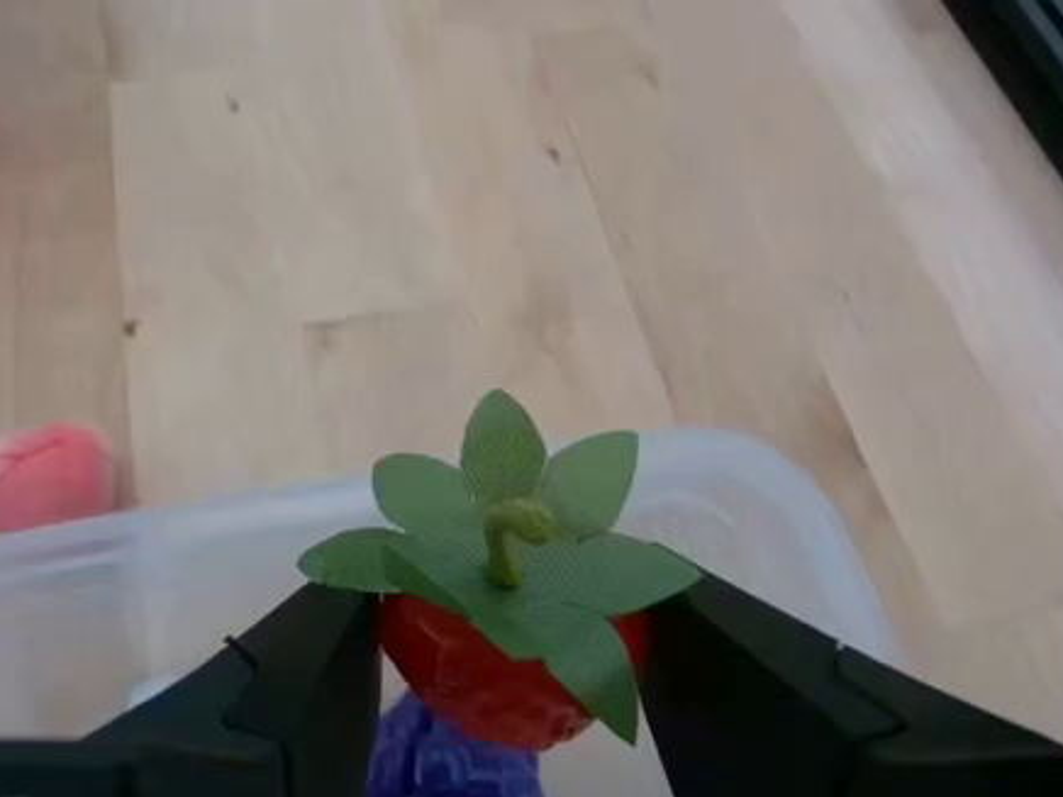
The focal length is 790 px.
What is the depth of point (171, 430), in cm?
19.9
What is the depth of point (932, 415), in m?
0.218
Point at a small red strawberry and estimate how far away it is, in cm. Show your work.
Position in the image: (518, 588)
Opposite edges: (428, 459), (634, 679)
Apparent size = √((634 - 428)² + (679 - 459)²) = 301 px
Real size ≈ 3.5 cm
Depth = focal length × real size / apparent size = 790 × 3.5 / 301 = 9.2 cm
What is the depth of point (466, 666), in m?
0.083
